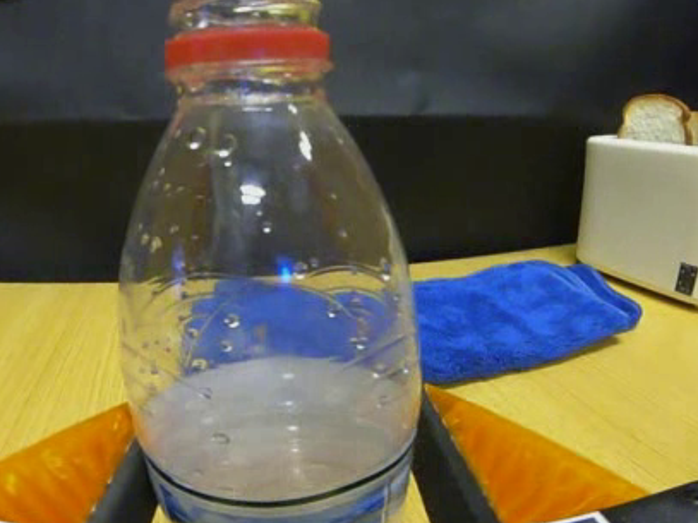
If I drew a straight line from the surface at <47, 102> to the surface at <220, 33>, how long would it be?
Somewhere around 0.416 meters.

If I drew a straight line from the surface at <189, 246> to the surface at <2, 513>, how long would it be?
Somewhere around 0.074 meters.

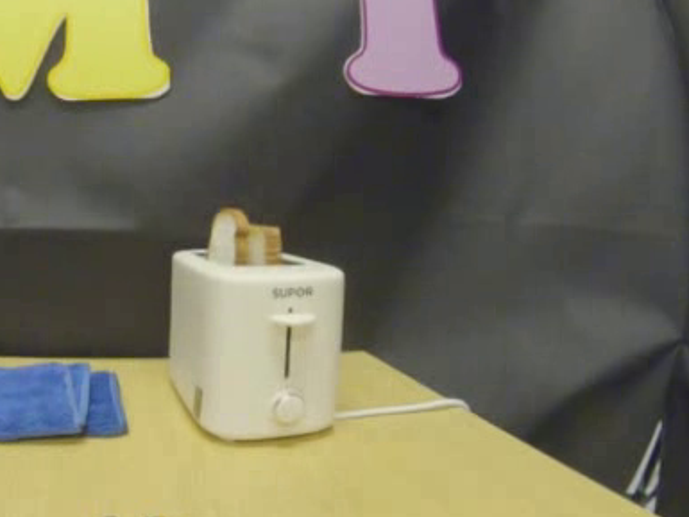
If I drew a straight line from the surface at <228, 111> to the surface at <297, 84>, how long would it be?
Somewhere around 0.092 meters.

If I drew a straight line from the surface at <453, 494> to the surface at <222, 433>, how long would it be?
Somewhere around 0.199 meters.

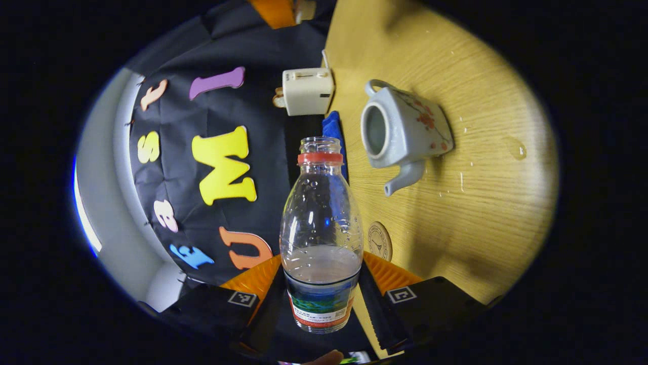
If I drew a straight line from the surface at <229, 88> to the surface at <298, 120>, how long would it be?
Somewhere around 0.356 meters.

If I drew a straight line from the surface at <268, 276> to the surface at <324, 75>, how long would it be?
Somewhere around 0.458 meters.

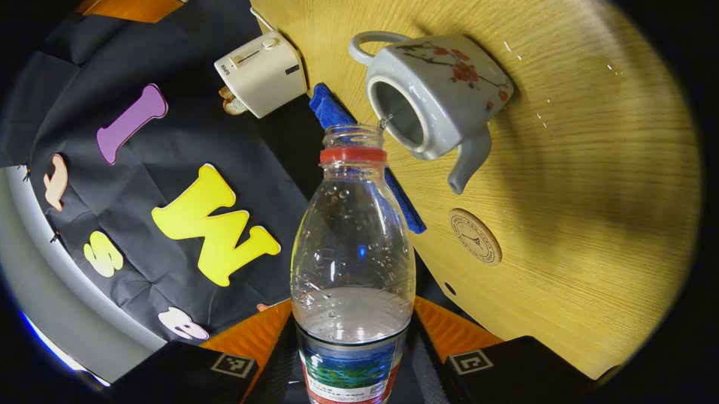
If I drew a straight line from the surface at <368, 318> to the surface at <306, 329>, how long would it be?
Somewhere around 0.028 meters.

If I drew a straight line from the surface at <231, 36> to the surface at <411, 340>, how long would it be?
Somewhere around 0.738 meters.

